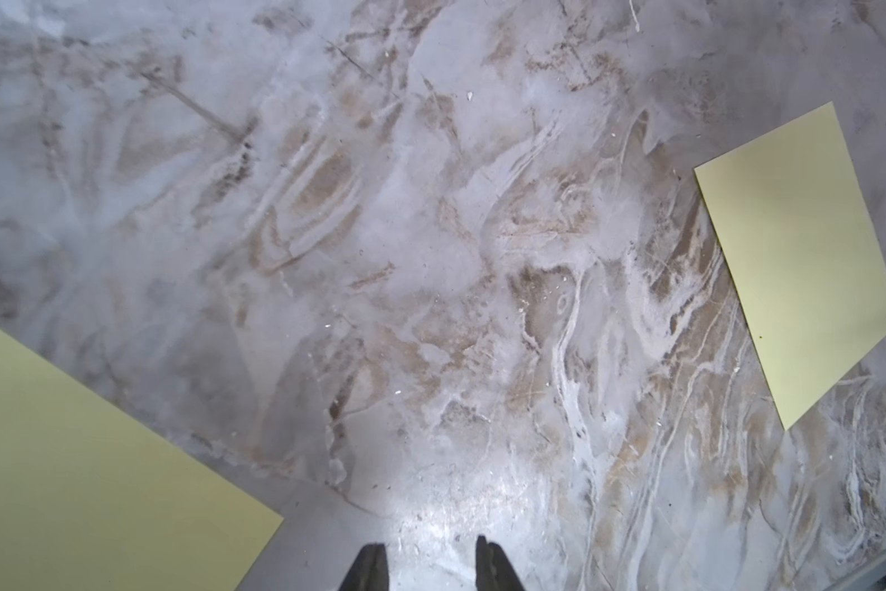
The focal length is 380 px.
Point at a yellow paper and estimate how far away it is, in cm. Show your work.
Pixel: (789, 215)
Opposite edges: (763, 136), (844, 373)
Span in the image = sqrt((844 - 763)^2 + (373 - 136)^2) = 250 px
Real span ≈ 14.4 cm
Distance from the camera = focal length * real span / span in the image = 380 * 14.4 / 250 = 21.9 cm
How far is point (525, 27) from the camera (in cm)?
16.9
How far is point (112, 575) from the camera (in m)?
0.11
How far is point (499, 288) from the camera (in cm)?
15.8
